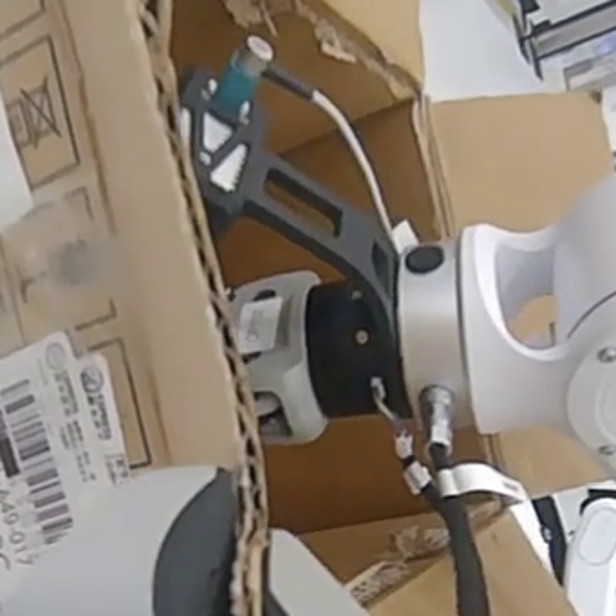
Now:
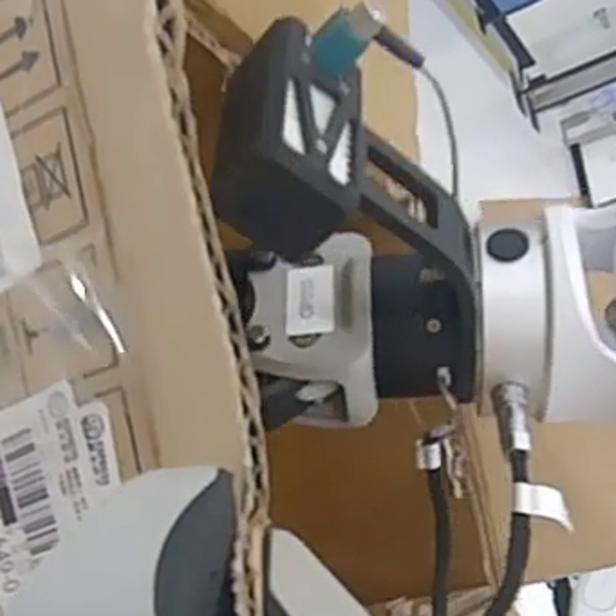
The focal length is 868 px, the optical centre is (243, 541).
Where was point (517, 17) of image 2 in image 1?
out of view
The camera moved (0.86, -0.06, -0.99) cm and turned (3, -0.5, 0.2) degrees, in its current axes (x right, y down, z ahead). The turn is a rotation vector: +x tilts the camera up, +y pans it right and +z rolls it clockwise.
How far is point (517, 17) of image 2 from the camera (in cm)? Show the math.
In image 1: out of view, so can't triangulate
Estimated depth ≈ 492.7 cm
